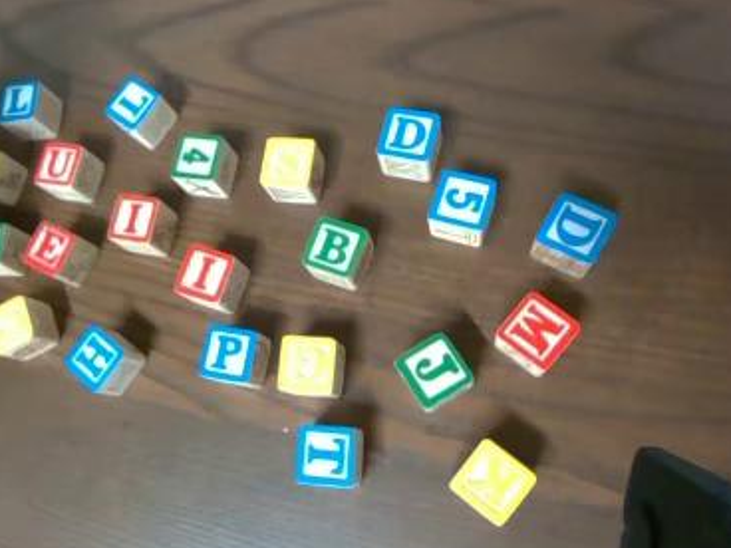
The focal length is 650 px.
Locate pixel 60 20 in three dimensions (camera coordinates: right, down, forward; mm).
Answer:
(-235, -196, 471)

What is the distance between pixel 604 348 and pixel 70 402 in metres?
0.317

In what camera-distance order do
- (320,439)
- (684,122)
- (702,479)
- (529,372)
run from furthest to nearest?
(684,122) > (529,372) > (320,439) > (702,479)

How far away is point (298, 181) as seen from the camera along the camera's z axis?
374mm

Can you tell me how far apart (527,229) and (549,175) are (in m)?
0.034

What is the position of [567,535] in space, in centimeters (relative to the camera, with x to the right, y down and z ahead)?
(9.9, 13.1, 33.4)

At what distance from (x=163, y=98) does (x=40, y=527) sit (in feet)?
0.967

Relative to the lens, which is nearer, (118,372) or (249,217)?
(118,372)

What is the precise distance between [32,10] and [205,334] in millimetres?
309

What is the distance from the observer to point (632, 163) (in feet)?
1.244

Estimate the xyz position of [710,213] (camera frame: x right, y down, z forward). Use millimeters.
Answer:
(179, -32, 366)

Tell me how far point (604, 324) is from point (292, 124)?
22.0 centimetres

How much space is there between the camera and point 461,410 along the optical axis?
1.172ft

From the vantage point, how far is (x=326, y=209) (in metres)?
0.399

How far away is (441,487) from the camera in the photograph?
0.348m

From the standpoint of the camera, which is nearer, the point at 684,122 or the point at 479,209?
the point at 479,209

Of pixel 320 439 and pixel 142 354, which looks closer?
pixel 320 439

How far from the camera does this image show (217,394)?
37.9 cm

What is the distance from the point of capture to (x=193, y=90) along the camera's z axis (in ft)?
1.431

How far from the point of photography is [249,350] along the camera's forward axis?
1.153ft

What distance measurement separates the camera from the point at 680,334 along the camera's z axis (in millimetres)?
353

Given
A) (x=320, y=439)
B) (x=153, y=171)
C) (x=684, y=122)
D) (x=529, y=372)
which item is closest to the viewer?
(x=320, y=439)

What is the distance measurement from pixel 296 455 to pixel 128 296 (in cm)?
15.9
